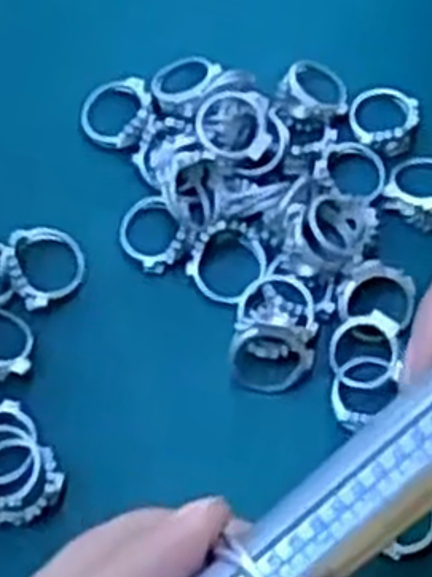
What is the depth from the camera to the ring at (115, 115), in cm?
35.4
